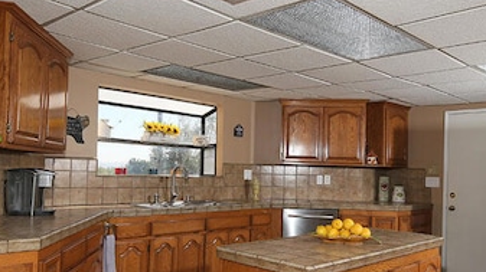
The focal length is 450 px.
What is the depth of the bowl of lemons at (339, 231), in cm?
267.0
